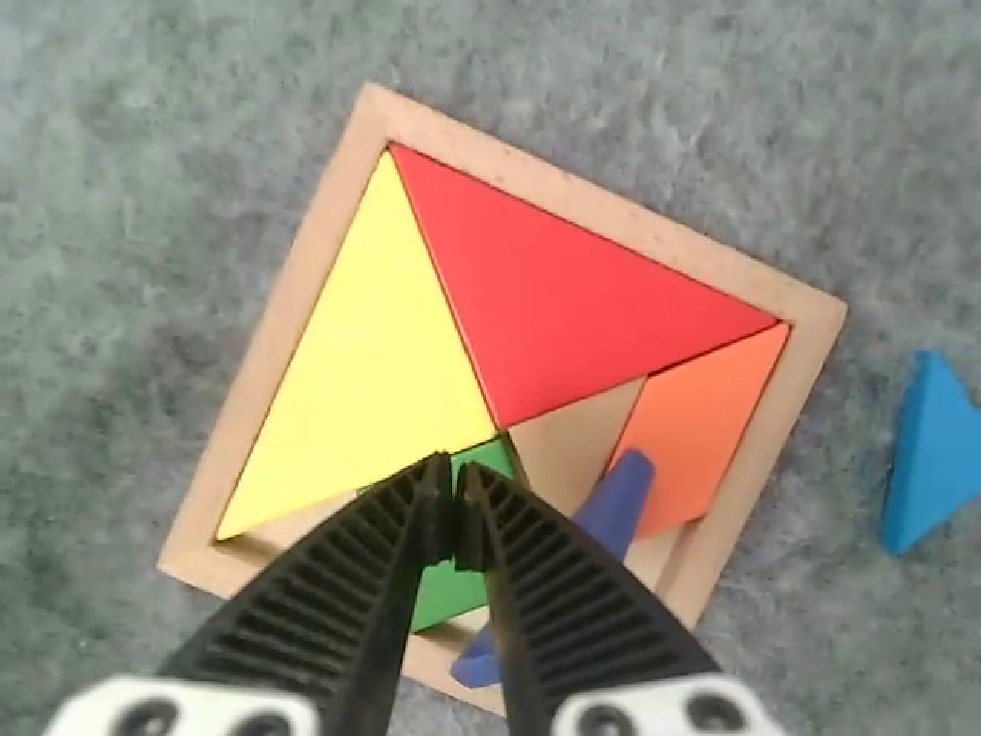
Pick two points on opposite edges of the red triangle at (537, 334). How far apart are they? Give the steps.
Physical span: about 4.9 cm
Edges: (496, 424), (585, 230)
Span in the image = sqrt((585 - 496)^2 + (424 - 230)^2) = 213 px
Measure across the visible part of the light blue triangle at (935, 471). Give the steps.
Physical span: about 4.0 cm
Edges: (926, 534), (951, 368)
Span in the image = sqrt((951 - 926)^2 + (534 - 368)^2) = 168 px
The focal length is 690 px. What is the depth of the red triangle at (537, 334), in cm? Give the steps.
Depth = focal length * physical span / span in the image = 690 * 4.9 / 213 = 15.9 cm
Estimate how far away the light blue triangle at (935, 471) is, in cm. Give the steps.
Depth = focal length * physical span / span in the image = 690 * 4.0 / 168 = 16.4 cm
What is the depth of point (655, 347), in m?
0.16
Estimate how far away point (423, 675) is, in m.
0.17
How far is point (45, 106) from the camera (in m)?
0.17
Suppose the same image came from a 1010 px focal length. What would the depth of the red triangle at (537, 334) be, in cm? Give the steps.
Depth = focal length * physical span / span in the image = 1010 * 4.9 / 213 = 23.2 cm
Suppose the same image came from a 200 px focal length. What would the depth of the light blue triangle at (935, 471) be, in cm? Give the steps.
Depth = focal length * physical span / span in the image = 200 * 4.0 / 168 = 4.8 cm
